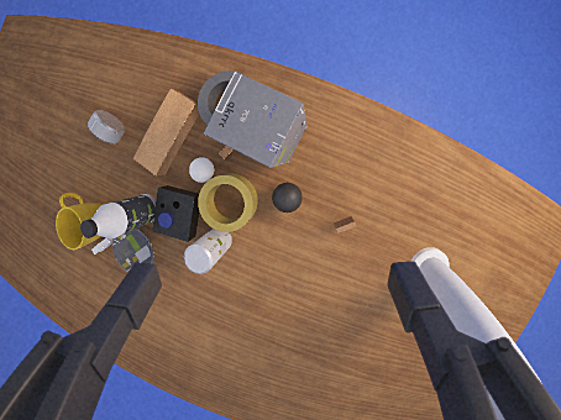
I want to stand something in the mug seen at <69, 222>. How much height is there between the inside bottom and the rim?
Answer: 10.8 centimetres.
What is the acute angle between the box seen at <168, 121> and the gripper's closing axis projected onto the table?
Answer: 56 deg.
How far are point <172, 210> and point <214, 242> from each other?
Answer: 12.3 centimetres.
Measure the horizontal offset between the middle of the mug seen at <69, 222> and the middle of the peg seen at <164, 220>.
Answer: 22.5 centimetres.
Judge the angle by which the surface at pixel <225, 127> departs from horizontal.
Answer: 0 deg.
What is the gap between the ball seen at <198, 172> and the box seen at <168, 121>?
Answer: 4.9 centimetres.
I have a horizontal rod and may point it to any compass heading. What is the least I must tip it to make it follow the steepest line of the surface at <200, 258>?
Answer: 1 deg.
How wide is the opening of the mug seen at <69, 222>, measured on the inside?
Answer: 8.8 centimetres.
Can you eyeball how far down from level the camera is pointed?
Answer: 78 deg.
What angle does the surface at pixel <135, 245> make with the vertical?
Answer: 89 deg.
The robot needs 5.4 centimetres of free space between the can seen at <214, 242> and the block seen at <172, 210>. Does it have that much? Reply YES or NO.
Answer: NO.
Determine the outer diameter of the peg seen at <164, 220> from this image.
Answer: 3.1 centimetres.
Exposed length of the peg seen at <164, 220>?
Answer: 0.9 centimetres.
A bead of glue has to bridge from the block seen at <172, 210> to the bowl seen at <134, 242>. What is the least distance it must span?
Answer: 2.8 centimetres.
